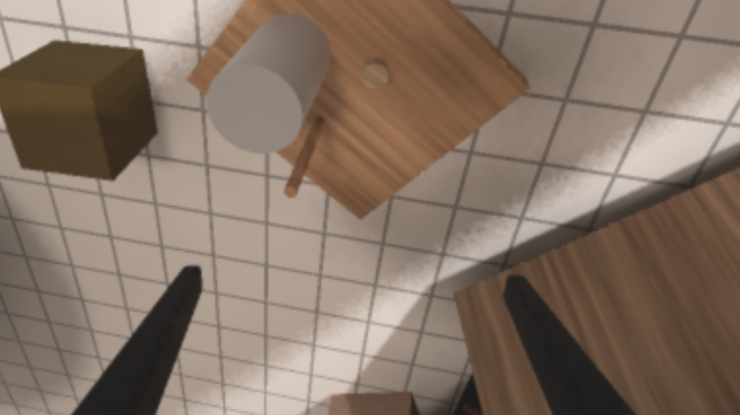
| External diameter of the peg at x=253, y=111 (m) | 0.03 |
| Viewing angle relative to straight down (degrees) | 38 |
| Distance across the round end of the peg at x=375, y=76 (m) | 0.01 |
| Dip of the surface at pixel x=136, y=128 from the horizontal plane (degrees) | 90 |
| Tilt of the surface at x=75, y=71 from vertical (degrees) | 0 |
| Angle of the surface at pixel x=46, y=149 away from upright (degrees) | 90 |
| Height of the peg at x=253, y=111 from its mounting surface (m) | 0.05 |
